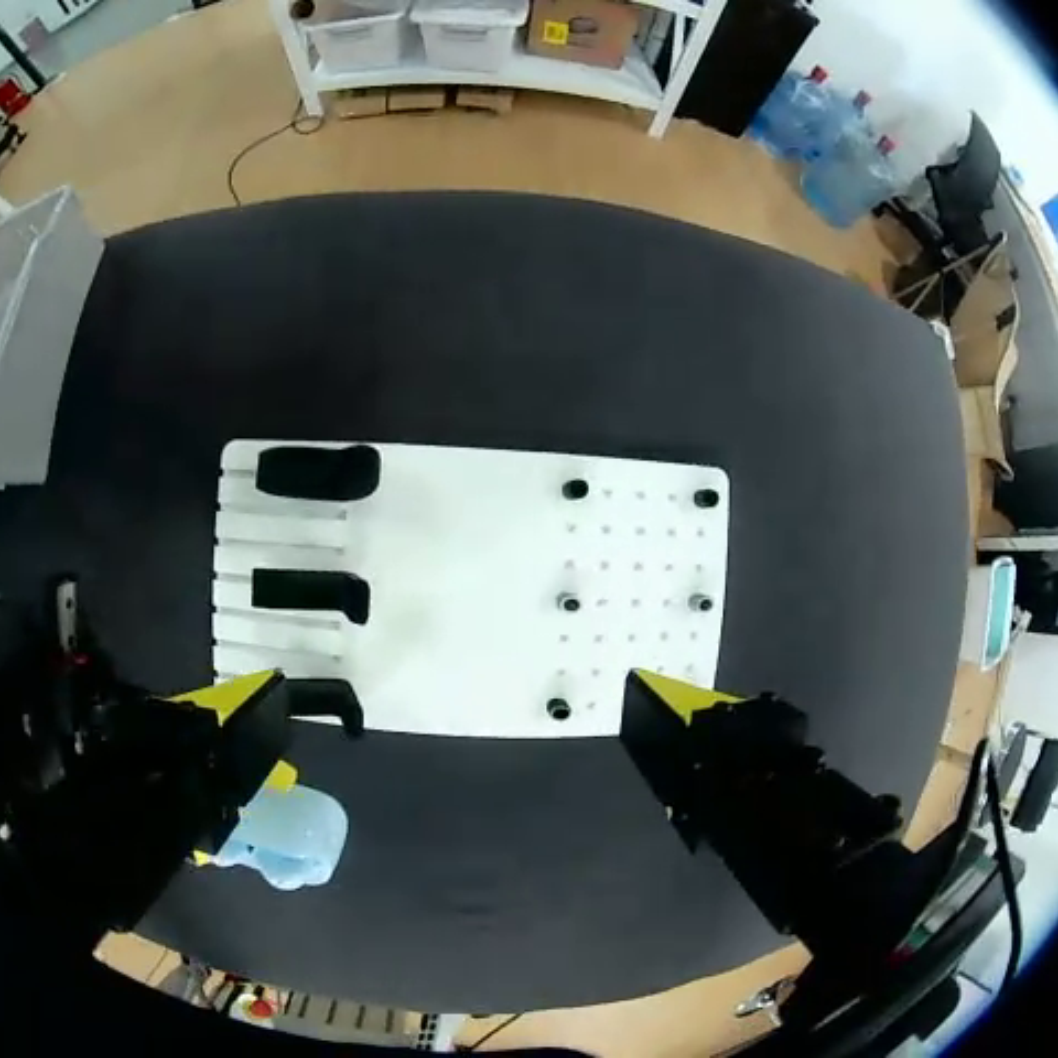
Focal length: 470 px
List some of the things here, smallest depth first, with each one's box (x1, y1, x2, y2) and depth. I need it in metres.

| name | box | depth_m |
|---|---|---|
| clear plastic bottle | [212, 785, 348, 890] | 0.106 |
| white pegboard | [214, 441, 730, 738] | 0.242 |

